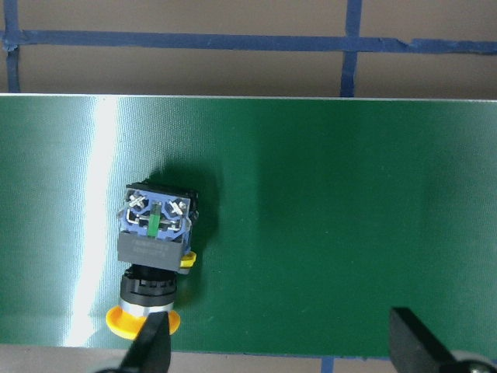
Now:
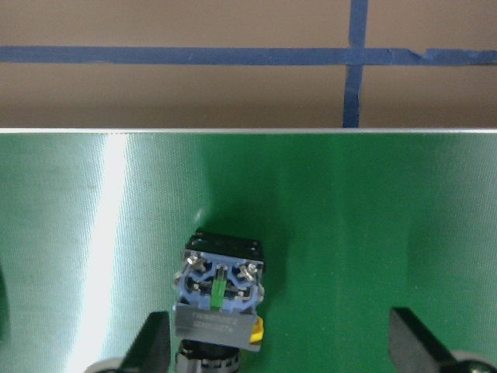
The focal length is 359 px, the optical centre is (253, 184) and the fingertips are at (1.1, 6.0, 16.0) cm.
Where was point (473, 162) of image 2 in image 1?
[460, 126]
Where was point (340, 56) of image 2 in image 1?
[338, 43]
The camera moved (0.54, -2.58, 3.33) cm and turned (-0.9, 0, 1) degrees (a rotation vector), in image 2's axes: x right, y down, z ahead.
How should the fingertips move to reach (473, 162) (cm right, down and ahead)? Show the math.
Same point in image 1: (460, 126)
Lens distortion: small
With the camera's turn undone = (460, 126) rotated by (0.9, 0, -1) degrees = (459, 117)
Disparity in y = 117 − 162 = -45 px
Pixels from centre = 117 − 184 = -67 px
Depth = (focal length × move down − pixels from centre × move ahead) / disparity = (359 × (-2.58) − (-67) × 3.33) / (-45) = (-926.22 − (-223.11)) / (-45) = -703.11 / (-45) = 15.6 cm
Right of the camera = (x − centre x) × depth / focal length = (473 − 253) × 15.6 / 359 = 9.6 cm
Down from the camera = (y − centre y) × depth / focal length = (162 − 184) × 15.6 / 359 = -1.0 cm
Offset = (right, down, depth) − fingertips = (9.6, -1.0, 15.6) − (1.1, 6.0, 16.0) = (8.5, -7.0, -0.4) cm
If I closed now, would that point be between the fingertips? no
